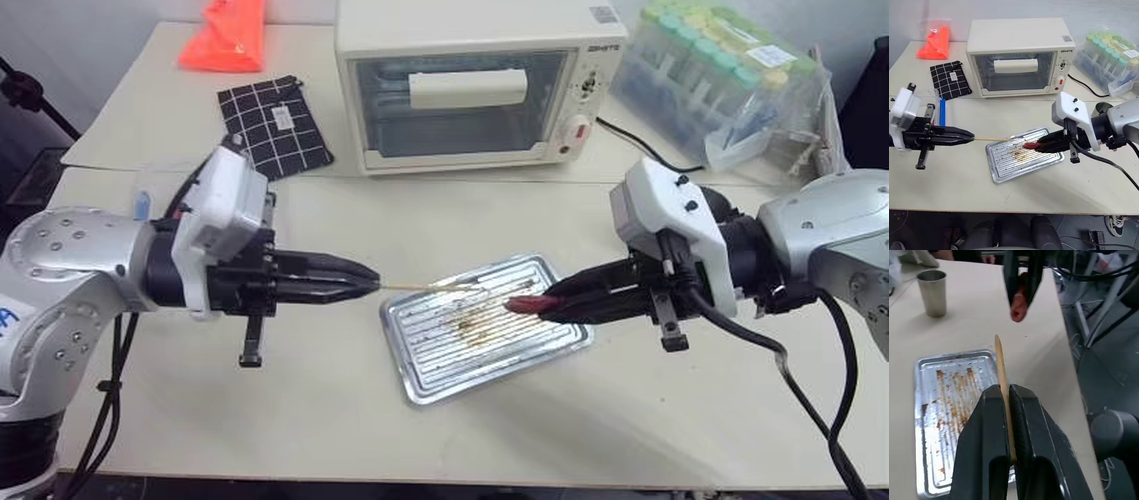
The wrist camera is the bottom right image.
In the real world, how long is the cup at pixel (932, 292), in cm? Leave out the unit.
Answer: 10
Find the depth of the cup at pixel (932, 292). Answer in cm. Leave out the unit.
Answer: 43
Does the cup at pixel (932, 292) fit in 4 cm of space side to side? Answer yes or no.
Answer: no
